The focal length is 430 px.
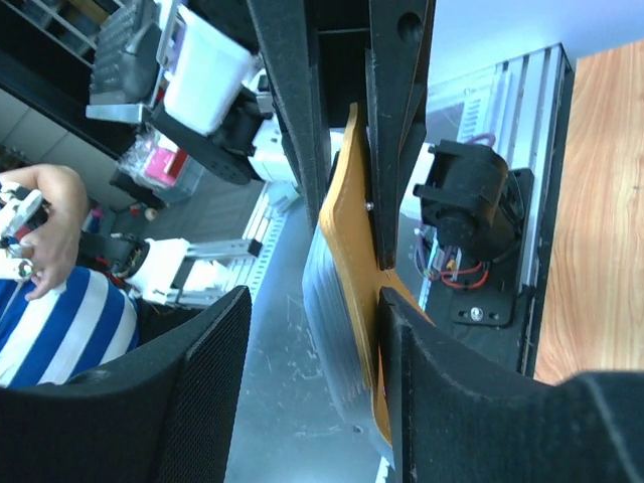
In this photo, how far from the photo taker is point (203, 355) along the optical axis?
93mm

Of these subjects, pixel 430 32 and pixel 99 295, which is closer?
pixel 430 32

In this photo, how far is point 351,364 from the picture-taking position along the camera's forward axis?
0.413 ft

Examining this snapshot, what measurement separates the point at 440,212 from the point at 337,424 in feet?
0.947

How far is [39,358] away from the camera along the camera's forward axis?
88.1cm

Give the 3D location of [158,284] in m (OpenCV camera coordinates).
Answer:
(-0.358, 0.094, 0.958)

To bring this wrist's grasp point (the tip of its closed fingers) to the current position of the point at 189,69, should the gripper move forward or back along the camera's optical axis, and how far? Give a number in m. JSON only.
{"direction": "forward", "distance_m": 0.217}

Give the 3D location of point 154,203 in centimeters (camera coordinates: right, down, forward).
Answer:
(-153.1, -34.7, 399.1)

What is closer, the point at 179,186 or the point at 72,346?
the point at 72,346

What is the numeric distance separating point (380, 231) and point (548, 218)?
1.330ft

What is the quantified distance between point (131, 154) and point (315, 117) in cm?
400.4

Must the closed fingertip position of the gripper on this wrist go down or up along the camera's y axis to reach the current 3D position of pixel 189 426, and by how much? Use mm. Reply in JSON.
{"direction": "down", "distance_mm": 17}

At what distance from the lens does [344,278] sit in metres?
0.118

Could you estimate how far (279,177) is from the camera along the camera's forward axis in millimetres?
483

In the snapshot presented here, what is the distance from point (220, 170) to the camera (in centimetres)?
48.5

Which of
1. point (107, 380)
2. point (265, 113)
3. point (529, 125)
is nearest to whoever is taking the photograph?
point (107, 380)

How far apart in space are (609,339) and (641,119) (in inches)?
9.80

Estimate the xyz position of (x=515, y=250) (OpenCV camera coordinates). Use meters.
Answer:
(0.210, 0.009, 0.463)

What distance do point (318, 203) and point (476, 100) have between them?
1.876 ft

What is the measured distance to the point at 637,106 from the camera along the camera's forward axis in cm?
46.3

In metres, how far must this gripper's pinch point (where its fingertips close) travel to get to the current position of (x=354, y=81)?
0.085

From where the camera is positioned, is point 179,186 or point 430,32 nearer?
point 430,32

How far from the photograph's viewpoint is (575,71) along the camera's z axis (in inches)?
21.33

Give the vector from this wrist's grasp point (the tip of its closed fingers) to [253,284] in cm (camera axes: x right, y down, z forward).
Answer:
(-12.2, 5.9, 64.0)

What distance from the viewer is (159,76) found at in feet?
1.634

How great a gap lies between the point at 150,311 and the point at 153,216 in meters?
3.118

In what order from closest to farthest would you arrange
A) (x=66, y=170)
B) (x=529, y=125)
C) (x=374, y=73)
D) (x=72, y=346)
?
(x=374, y=73) → (x=529, y=125) → (x=72, y=346) → (x=66, y=170)
